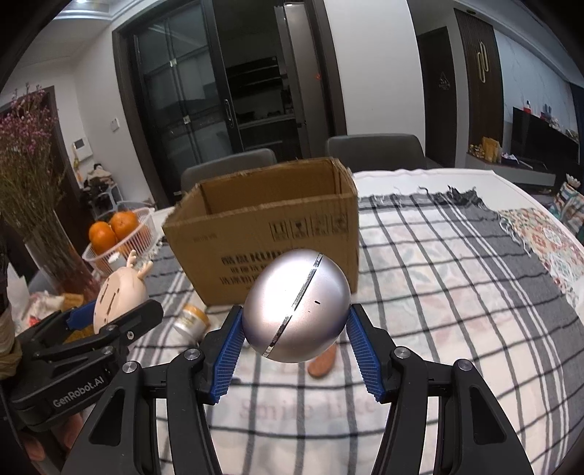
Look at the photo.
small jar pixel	x=192, y=319
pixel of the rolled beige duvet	rolled beige duvet not visible
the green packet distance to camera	no green packet in this image
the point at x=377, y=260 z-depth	0.35 m
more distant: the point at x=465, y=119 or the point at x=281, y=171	the point at x=465, y=119
